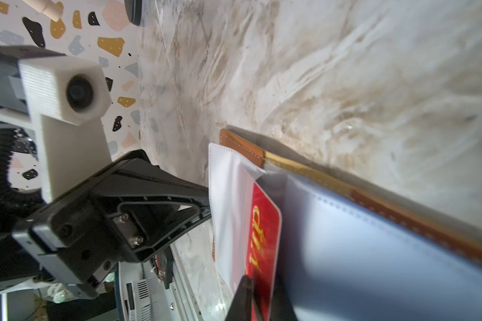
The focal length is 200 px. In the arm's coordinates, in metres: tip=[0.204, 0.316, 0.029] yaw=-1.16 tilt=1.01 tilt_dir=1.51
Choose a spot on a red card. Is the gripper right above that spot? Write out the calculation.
Red card: at (263, 228)
Where the gripper would land: (285, 275)
Gap right in the image ≈ 0.009 m (measured in the arm's xy plane; from this camera angle, the point appears left of the landing spot)
Gap up in the image ≈ 0.030 m
Image right, in the arm's axes = (cos(yaw), sin(yaw)) = (cos(-1.16), sin(-1.16)) = (0.399, -0.917)
Image up, in the arm's axes = (-sin(yaw), cos(yaw)) = (0.917, 0.399)
Move = gap right × image right + gap up × image up = 0.009 × (0.399, -0.917) + 0.030 × (0.917, 0.399) = (0.031, 0.004) m
Goal = tip + move = (0.204, 0.316) + (0.031, 0.004) = (0.235, 0.320) m
Length of the move = √(0.031² + 0.004²) = 0.031 m
Lined up (within 0.02 m)? 0.031 ≥ 0.02, so no
